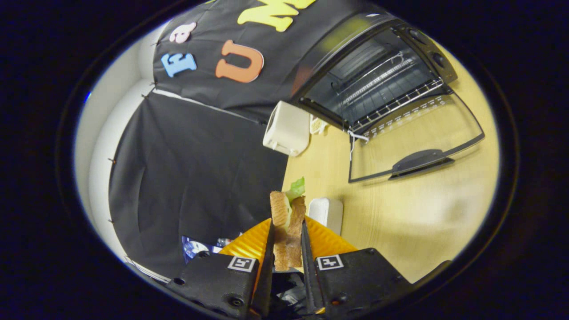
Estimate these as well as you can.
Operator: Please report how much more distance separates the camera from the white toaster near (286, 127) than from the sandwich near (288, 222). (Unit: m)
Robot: 0.390 m
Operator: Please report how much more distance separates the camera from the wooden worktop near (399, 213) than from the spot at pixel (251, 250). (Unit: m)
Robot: 0.093 m
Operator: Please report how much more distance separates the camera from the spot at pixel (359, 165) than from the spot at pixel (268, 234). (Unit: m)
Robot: 0.205 m
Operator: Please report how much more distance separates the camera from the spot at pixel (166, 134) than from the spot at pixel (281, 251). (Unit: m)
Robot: 0.799 m
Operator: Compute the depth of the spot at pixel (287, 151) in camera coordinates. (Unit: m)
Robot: 0.571 m
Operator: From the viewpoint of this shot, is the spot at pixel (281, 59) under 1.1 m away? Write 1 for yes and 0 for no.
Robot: 1
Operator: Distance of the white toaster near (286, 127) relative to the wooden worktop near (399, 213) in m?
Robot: 0.457 m
